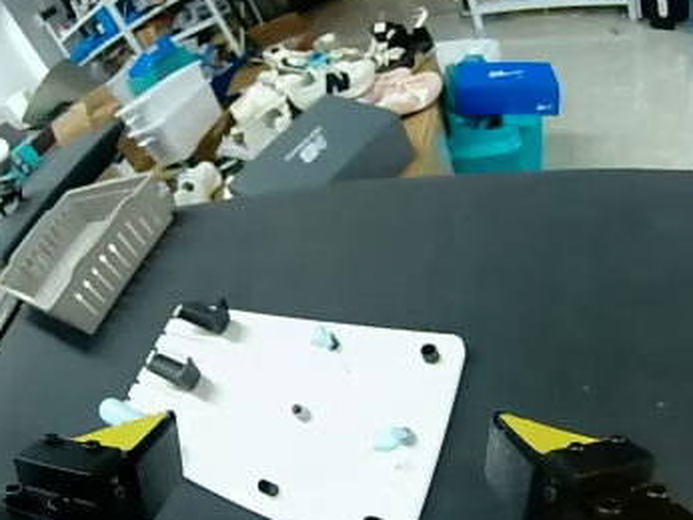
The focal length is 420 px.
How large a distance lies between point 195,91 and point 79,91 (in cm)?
262.0

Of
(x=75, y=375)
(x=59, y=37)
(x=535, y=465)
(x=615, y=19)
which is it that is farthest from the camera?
(x=59, y=37)

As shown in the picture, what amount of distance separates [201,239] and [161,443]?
46.1 centimetres

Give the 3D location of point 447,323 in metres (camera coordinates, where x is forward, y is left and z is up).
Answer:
(0.305, -0.075, -0.047)

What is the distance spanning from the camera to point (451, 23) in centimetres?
280.6

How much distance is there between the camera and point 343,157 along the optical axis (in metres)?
0.771

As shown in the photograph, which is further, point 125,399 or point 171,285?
point 171,285

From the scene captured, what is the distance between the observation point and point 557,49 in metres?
2.041

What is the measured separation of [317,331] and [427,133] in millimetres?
766

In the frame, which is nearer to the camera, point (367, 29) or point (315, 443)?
point (315, 443)

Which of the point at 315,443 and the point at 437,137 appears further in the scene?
the point at 437,137

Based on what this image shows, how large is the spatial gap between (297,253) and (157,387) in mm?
194

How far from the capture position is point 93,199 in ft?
2.201

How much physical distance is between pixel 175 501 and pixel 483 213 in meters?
0.361

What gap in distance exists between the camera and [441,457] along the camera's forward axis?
9.44 inches

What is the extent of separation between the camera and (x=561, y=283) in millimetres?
288

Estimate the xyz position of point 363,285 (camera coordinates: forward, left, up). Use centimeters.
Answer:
(36.2, -1.5, -2.1)

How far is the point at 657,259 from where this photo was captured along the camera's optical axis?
26.2 cm

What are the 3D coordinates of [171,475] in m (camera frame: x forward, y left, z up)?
(0.092, 0.045, -0.055)

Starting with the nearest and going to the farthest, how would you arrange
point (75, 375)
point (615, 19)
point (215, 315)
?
1. point (215, 315)
2. point (75, 375)
3. point (615, 19)

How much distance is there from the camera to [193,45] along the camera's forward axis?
10.926 feet

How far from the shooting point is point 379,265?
0.371 meters

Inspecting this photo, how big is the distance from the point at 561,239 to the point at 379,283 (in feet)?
0.519
